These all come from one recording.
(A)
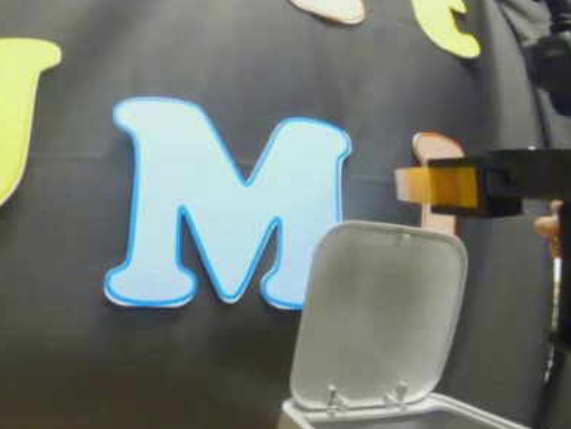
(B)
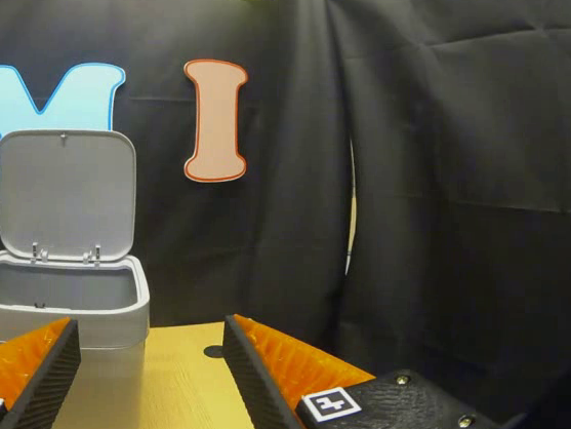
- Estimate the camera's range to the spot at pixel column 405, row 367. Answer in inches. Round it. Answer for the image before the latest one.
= 20
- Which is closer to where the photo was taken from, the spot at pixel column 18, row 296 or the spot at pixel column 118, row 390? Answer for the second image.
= spot at pixel column 118, row 390
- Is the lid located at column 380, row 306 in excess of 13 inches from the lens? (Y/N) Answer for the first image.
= Y
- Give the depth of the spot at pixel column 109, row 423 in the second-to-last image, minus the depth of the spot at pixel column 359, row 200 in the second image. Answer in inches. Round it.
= -8
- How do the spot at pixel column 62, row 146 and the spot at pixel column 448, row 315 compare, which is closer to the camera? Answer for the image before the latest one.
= spot at pixel column 448, row 315
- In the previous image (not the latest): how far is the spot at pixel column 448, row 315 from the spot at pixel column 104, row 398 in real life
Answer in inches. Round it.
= 19
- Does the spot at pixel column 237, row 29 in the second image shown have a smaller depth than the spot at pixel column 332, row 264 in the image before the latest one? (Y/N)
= N
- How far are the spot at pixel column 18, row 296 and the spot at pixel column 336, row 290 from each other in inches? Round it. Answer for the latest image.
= 29
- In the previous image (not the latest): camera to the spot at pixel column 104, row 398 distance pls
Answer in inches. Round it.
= 23
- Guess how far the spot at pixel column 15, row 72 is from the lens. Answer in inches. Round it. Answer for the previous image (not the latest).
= 24
